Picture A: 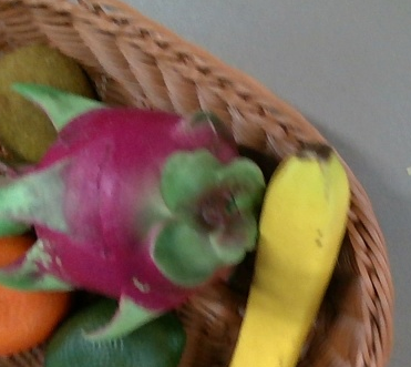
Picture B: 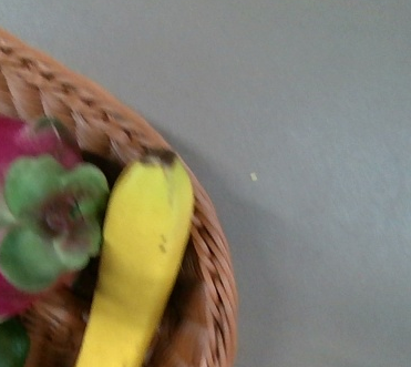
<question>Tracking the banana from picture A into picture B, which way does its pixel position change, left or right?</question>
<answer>left</answer>
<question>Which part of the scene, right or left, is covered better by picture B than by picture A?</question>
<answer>right</answer>
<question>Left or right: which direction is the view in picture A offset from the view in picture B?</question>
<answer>left</answer>
